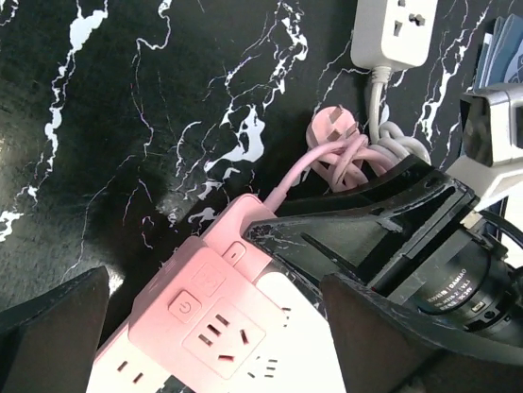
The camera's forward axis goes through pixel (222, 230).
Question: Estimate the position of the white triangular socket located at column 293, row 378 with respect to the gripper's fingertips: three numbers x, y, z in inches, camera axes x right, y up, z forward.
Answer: (2.2, -3.8, 5.4)

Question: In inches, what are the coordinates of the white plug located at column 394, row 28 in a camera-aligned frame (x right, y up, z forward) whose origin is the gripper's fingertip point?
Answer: (5.0, 6.5, 4.5)

